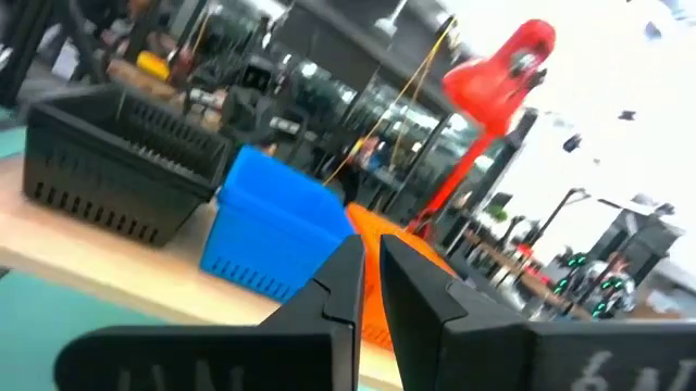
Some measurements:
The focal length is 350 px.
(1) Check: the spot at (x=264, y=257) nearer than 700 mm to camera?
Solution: Yes
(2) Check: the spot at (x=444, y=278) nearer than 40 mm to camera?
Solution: No
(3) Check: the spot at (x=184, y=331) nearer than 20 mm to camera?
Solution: No
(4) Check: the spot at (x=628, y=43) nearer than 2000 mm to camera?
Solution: No
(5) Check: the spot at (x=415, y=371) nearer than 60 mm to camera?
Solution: No
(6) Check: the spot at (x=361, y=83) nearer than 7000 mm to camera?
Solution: Yes
